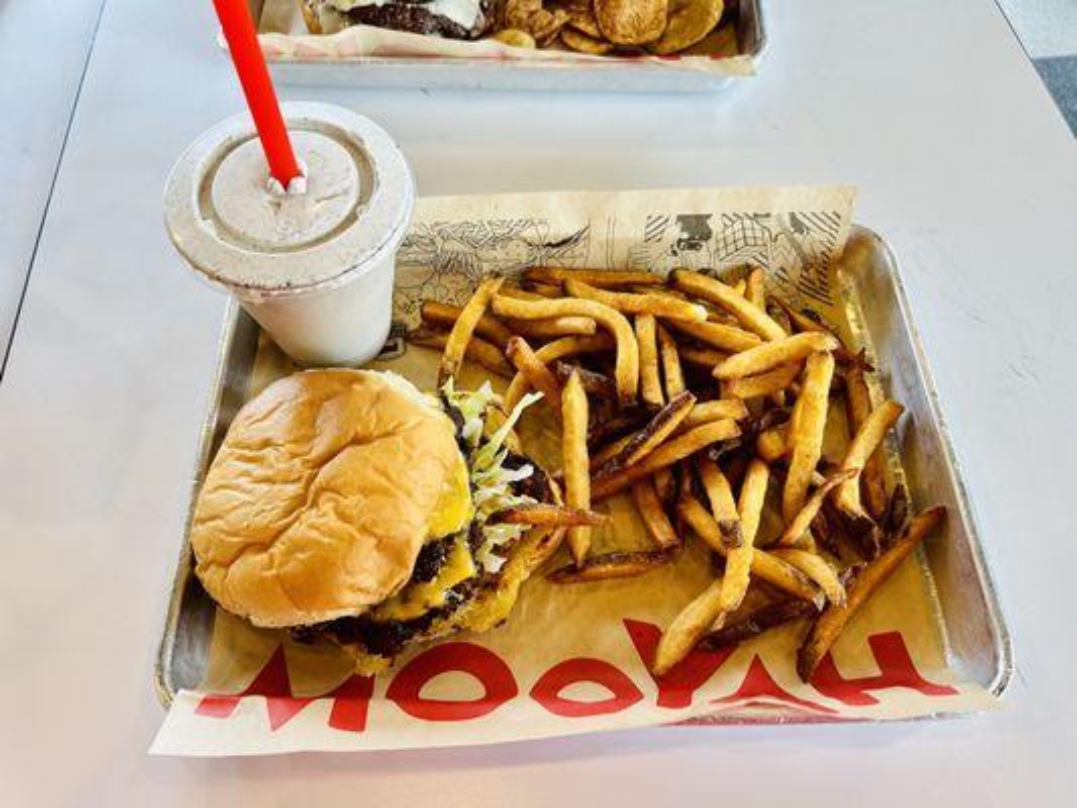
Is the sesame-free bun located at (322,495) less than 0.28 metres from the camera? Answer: No.
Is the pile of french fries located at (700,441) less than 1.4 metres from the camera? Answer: Yes.
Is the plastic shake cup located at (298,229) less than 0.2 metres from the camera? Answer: No.
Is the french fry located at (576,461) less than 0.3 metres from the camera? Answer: No.
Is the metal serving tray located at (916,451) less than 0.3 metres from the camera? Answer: No.
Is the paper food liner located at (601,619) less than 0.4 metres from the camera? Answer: No.
